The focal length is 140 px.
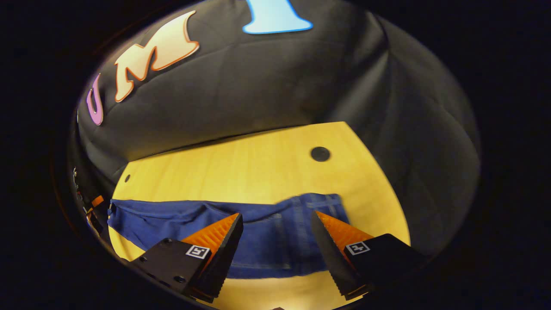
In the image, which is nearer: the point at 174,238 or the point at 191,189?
the point at 174,238

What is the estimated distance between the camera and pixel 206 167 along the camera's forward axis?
0.280m

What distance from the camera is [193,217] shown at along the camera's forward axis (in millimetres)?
200

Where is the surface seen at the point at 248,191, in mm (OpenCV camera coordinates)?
(-50, 68, 237)

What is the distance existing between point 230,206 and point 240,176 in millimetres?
72

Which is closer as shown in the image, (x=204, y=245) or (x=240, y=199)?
(x=204, y=245)

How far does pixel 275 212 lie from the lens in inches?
8.23

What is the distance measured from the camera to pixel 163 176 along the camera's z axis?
0.887 ft

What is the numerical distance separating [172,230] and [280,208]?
8.67 inches

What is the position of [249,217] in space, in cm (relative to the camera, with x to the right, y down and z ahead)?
(-4.4, 10.9, 20.4)

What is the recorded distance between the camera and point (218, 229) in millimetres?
99

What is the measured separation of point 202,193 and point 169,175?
5.38 inches

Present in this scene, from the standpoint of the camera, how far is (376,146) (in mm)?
448

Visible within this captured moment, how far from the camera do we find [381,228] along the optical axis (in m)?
0.161

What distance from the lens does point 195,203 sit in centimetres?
22.1

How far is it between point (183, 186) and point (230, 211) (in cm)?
13.4

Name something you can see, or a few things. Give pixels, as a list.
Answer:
- jeans [301, 215]
- table [241, 172]
